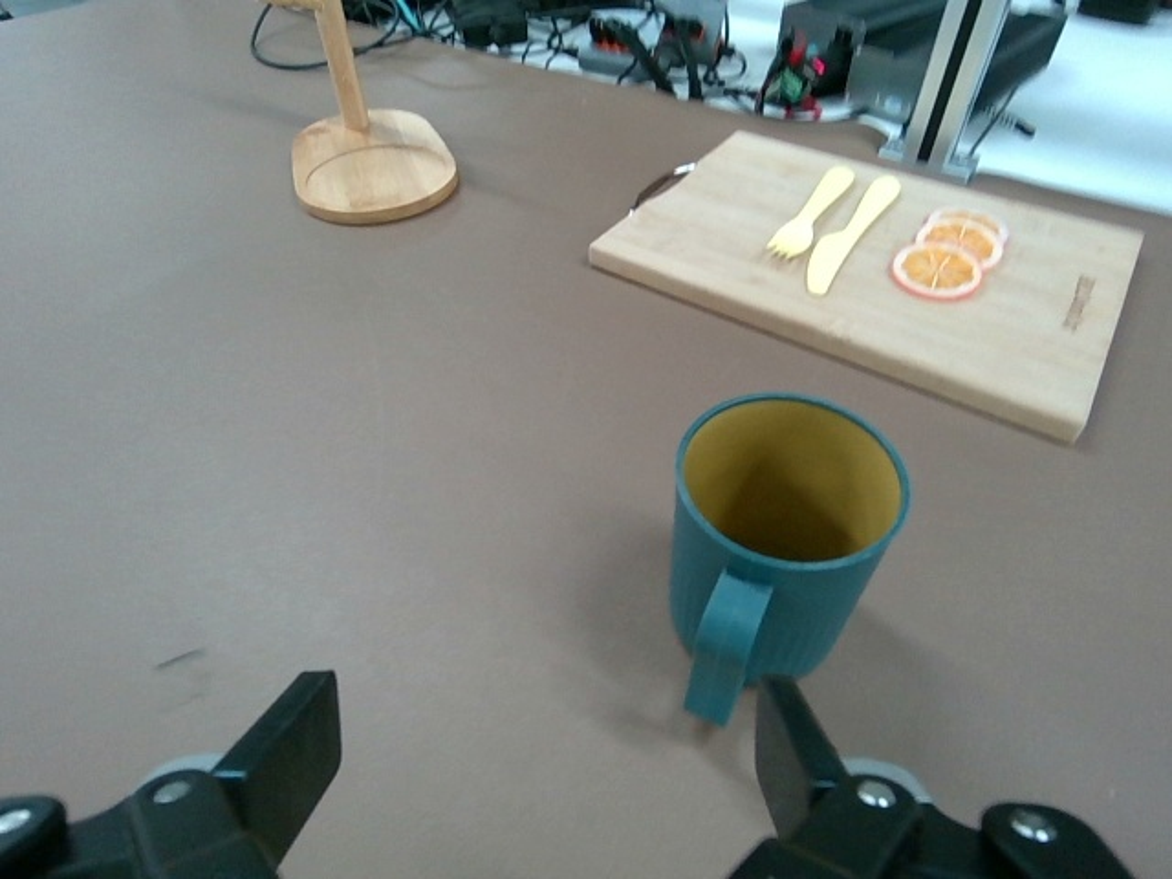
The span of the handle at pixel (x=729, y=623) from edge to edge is 1.8cm.
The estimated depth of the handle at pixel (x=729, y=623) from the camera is 23.3cm.
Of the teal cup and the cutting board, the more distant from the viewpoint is the cutting board.
